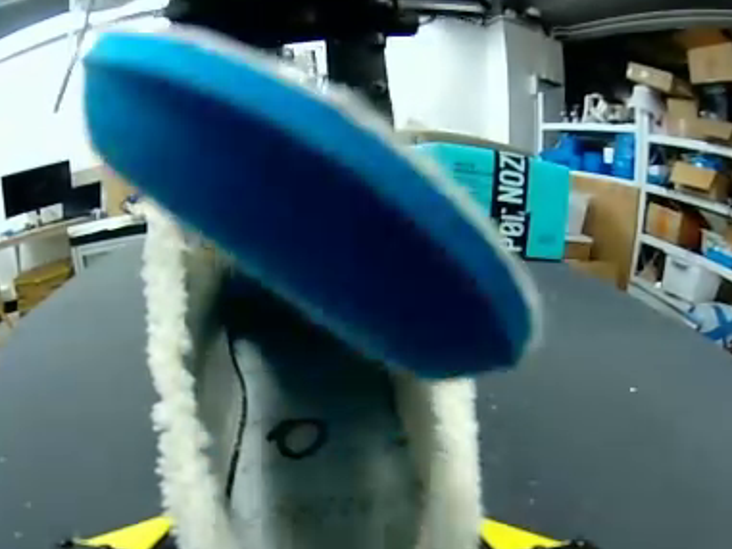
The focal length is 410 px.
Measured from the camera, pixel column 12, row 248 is 8 feet away.
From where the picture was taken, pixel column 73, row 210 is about 8 feet away.
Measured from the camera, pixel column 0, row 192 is 7 feet away.
